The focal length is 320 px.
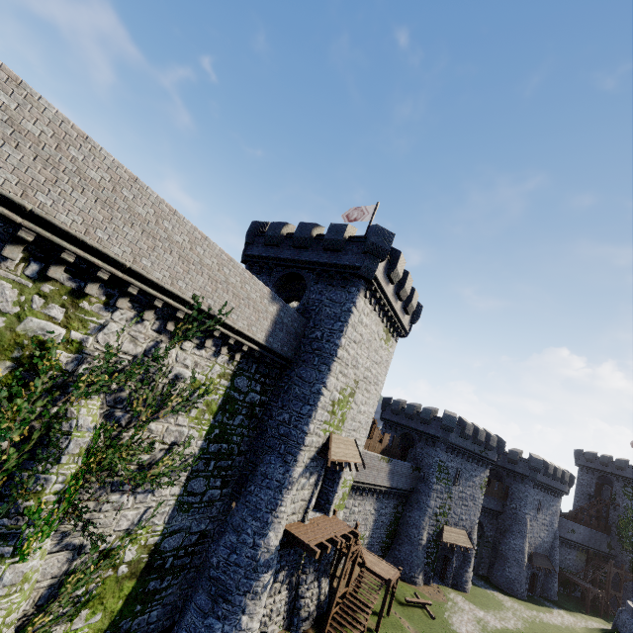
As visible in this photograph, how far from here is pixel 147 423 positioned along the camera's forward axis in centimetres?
1171

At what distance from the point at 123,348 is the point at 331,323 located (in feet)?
35.1

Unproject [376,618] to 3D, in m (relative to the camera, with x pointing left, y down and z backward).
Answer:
(-4.33, 21.87, -22.91)

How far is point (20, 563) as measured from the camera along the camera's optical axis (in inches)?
342

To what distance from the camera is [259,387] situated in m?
17.3

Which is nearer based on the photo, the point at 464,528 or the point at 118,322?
the point at 118,322

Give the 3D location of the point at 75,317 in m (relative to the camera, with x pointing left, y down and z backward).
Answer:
(7.26, 0.04, -9.55)

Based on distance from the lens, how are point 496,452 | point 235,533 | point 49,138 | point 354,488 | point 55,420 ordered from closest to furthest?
point 49,138, point 55,420, point 235,533, point 354,488, point 496,452

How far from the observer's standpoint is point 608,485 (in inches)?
2296

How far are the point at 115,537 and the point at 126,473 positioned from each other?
9.21 feet

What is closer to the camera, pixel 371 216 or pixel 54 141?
pixel 54 141

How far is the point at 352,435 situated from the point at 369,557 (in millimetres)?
11306

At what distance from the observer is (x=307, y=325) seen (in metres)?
19.2

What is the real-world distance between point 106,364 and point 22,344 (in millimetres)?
2119

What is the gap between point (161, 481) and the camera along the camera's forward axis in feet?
43.1

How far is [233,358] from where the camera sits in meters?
15.1

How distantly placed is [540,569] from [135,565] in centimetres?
5327

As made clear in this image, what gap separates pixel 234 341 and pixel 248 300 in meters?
2.15

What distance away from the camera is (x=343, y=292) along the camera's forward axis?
1898 cm

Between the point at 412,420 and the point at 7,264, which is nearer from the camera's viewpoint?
the point at 7,264

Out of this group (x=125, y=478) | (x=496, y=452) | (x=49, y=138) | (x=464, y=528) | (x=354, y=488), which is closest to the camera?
(x=49, y=138)

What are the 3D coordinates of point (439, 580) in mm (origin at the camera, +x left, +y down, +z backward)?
(-13714, 29357, -35250)

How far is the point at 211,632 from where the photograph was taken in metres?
13.7
